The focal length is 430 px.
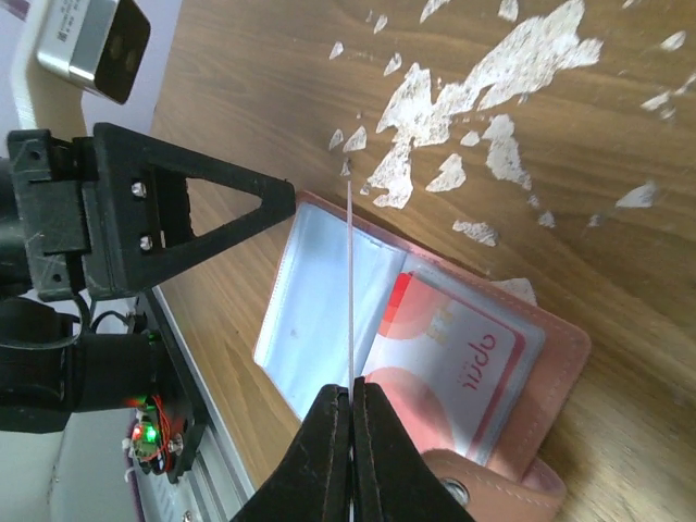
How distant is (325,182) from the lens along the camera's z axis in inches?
8.85

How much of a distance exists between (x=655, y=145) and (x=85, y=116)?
0.573 meters

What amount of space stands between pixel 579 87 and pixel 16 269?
0.230 metres

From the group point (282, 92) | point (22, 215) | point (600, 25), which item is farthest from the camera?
point (282, 92)

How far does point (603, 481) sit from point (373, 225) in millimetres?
124

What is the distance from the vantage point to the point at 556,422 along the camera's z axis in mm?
124

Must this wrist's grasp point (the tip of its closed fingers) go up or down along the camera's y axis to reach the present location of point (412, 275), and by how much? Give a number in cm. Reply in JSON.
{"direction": "up", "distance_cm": 2.8}

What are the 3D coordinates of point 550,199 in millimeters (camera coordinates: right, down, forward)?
(63, -20, 133)

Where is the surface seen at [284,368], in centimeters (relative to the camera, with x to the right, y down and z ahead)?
(-3.3, 5.3, 21.6)

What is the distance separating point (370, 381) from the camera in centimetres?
17.0

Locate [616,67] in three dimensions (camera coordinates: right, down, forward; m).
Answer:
(0.078, -0.057, 0.123)

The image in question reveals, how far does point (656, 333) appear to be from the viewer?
0.356ft

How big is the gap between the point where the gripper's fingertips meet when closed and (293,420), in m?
0.141

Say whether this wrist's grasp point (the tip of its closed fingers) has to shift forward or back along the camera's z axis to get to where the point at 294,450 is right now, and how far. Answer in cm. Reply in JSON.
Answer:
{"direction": "back", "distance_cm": 3.1}

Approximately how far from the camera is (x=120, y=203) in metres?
0.157

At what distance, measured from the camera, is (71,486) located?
0.633 meters

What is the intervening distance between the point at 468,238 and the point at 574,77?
0.061 m

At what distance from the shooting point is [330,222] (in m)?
0.200

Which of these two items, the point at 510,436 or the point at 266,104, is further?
the point at 266,104

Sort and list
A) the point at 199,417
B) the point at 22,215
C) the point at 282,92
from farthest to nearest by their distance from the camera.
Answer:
the point at 199,417 → the point at 282,92 → the point at 22,215

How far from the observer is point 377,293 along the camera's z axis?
0.175 metres

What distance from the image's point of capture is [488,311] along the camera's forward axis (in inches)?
5.53

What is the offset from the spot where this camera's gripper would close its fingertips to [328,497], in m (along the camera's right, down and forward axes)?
(-0.003, 0.000, -0.037)

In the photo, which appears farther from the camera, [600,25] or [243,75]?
[243,75]

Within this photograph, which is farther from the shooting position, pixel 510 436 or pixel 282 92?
pixel 282 92

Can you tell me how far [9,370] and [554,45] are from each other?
13.71 inches
